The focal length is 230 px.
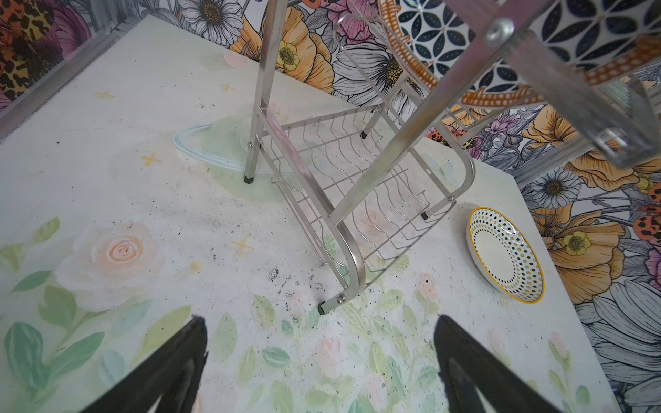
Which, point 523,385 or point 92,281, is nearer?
point 523,385

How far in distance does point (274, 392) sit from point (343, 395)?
8.8 cm

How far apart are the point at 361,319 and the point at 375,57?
0.517m

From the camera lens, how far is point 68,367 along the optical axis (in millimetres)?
223

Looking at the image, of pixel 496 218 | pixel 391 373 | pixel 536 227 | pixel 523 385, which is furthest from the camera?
pixel 536 227

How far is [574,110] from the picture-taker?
0.096 meters

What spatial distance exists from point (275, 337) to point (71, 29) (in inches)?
24.31

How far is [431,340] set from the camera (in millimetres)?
380

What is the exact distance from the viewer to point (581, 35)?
0.460 ft

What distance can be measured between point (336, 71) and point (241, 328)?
21.27 inches

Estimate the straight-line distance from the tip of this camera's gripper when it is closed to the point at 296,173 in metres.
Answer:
0.181

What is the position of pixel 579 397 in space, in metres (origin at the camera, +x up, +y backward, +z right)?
(-0.350, -0.439, 0.486)

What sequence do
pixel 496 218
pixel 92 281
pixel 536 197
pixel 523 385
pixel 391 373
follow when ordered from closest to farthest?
pixel 523 385 → pixel 92 281 → pixel 391 373 → pixel 496 218 → pixel 536 197

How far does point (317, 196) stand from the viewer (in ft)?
0.796

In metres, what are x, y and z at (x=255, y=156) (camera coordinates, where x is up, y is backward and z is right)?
(0.059, -0.342, -0.098)

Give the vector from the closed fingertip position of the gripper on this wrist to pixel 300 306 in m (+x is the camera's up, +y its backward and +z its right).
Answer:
(-0.091, -0.235, -0.031)

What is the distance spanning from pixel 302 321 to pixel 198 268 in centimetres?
15.5

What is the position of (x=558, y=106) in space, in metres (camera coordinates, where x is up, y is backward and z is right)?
(0.037, -0.099, 0.101)

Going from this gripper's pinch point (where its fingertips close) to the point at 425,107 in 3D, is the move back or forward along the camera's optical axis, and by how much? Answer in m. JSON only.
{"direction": "forward", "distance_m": 0.036}

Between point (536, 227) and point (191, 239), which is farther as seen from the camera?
point (536, 227)

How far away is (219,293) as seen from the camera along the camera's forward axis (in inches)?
11.78

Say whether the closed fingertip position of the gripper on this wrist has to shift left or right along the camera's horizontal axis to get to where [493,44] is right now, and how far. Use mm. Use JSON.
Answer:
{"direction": "right", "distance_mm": 74}

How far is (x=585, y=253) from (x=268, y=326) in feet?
2.759

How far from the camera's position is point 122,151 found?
341mm

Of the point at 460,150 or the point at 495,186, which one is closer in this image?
the point at 460,150

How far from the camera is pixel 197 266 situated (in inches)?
12.01

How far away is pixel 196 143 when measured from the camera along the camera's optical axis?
39.2 centimetres
